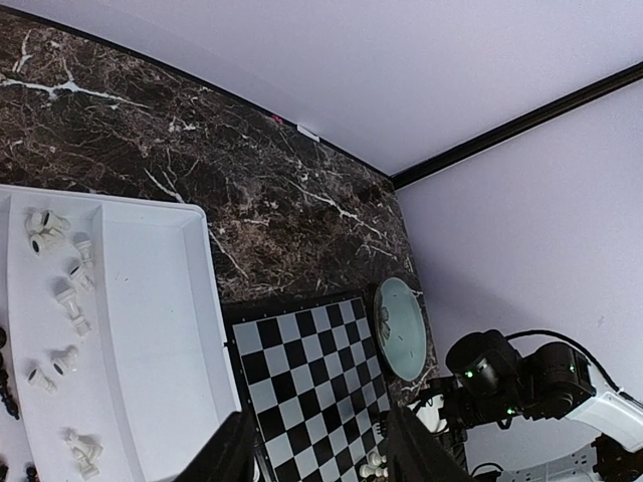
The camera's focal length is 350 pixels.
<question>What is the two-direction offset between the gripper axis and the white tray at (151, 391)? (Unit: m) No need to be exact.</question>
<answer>left by 0.14 metres / down by 0.14 metres</answer>
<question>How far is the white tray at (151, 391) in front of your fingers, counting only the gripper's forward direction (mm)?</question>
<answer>approximately 122 millimetres</answer>
